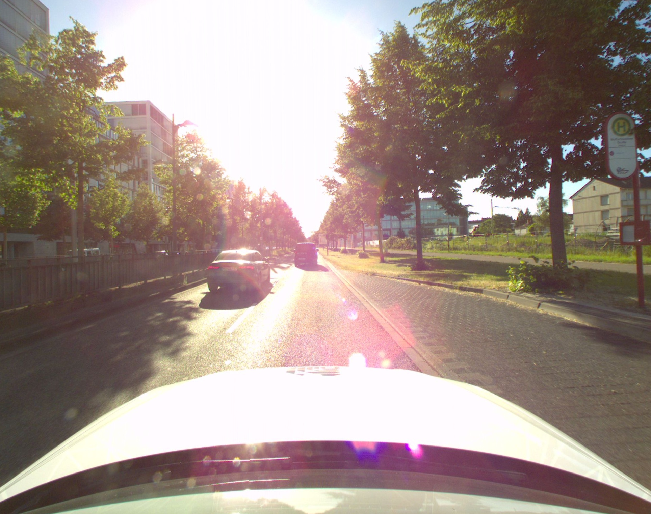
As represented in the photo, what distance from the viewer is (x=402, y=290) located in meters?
10.7

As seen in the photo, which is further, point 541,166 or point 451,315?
point 541,166

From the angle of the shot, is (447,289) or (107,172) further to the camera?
(447,289)

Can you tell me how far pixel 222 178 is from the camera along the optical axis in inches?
737

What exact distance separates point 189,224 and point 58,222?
14.6 metres

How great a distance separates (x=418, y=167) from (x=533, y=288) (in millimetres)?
9029

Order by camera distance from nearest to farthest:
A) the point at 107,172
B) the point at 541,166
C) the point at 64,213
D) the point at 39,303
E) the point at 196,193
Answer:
the point at 39,303, the point at 107,172, the point at 541,166, the point at 196,193, the point at 64,213

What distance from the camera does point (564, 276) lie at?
7691 millimetres

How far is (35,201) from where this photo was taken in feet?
59.9

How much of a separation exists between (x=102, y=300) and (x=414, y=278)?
10056 mm

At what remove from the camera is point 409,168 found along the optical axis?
17.9 m

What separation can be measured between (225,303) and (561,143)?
29.4 ft

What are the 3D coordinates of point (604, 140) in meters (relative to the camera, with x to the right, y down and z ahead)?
(4.92, -2.05, 5.99)

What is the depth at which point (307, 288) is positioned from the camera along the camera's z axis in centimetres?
1217

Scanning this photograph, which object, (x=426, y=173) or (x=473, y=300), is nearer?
(x=473, y=300)

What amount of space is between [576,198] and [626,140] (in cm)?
8035

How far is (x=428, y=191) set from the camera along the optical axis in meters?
16.2

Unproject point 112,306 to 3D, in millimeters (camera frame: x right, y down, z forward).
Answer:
(-5075, 1163, 7589)

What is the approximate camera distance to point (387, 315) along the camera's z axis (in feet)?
23.4

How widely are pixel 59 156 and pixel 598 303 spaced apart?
445 inches

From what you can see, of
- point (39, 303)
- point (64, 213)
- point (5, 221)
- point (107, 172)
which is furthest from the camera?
point (64, 213)

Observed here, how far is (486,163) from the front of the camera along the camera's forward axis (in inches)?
358

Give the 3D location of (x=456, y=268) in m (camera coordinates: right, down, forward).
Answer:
(6.78, 0.59, 17.57)
